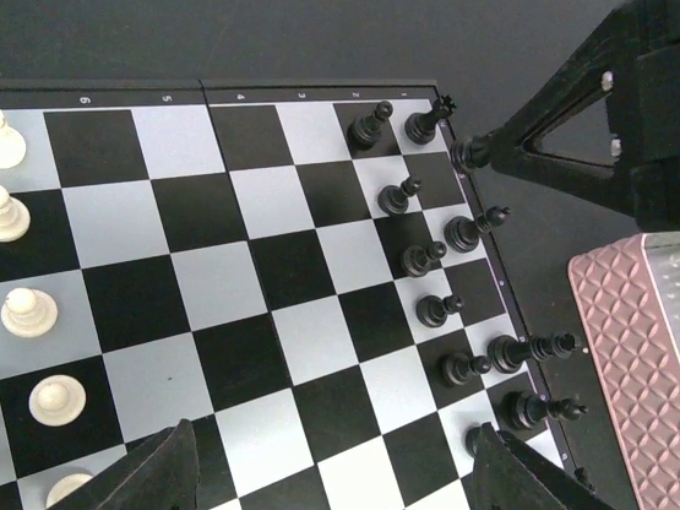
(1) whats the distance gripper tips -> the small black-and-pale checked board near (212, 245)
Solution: The fingertips are 4.8 in from the small black-and-pale checked board near (212, 245).
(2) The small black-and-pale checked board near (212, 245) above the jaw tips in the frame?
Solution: Yes.
